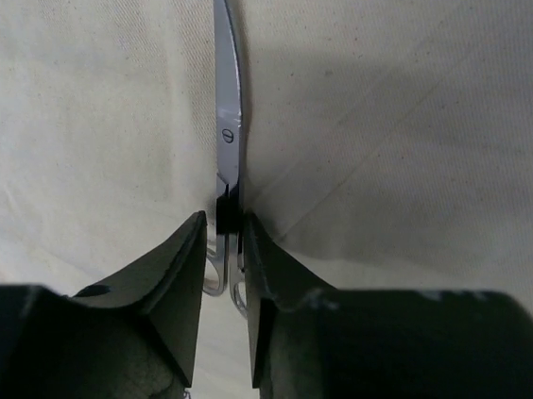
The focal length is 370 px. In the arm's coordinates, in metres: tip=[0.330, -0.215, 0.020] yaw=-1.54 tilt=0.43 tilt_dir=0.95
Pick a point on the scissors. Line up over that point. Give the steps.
Scissors: pixel (227, 257)
Where the gripper would land: (226, 219)
Error right in the picture ≈ 0.000 m
Error up in the picture ≈ -0.021 m
Picture right, in the arm's axes = (cos(yaw), sin(yaw)) = (cos(-1.54), sin(-1.54)) = (0.031, -1.000)
Picture up, in the arm's axes = (-sin(yaw), cos(yaw)) = (1.000, 0.031)
Move = error right · picture right + error up · picture up = 0.000 · (0.031, -1.000) + (-0.021) · (1.000, 0.031) = (-0.021, -0.001) m
Goal = tip + move = (0.330, -0.215) + (-0.021, -0.001) = (0.309, -0.216) m
Distance to move = √((-0.021)² + (-0.001)²) = 0.021 m
Lined up already (within 0.02 m)? 0.021 ≥ 0.02, so no
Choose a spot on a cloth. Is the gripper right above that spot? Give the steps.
Cloth: pixel (395, 151)
Where the gripper would land: (226, 219)
Error right in the picture ≈ 0.053 m
Error up in the picture ≈ 0.045 m
Picture right, in the arm's axes = (cos(yaw), sin(yaw)) = (cos(-1.54), sin(-1.54)) = (0.031, -1.000)
Picture up, in the arm's axes = (-sin(yaw), cos(yaw)) = (1.000, 0.031)
Move = error right · picture right + error up · picture up = 0.053 · (0.031, -1.000) + 0.045 · (1.000, 0.031) = (0.047, -0.052) m
Goal = tip + move = (0.330, -0.215) + (0.047, -0.052) = (0.377, -0.267) m
Distance to move = √(0.047² + (-0.052)²) = 0.070 m
Lined up (within 0.02 m)? 0.070 ≥ 0.02, so no
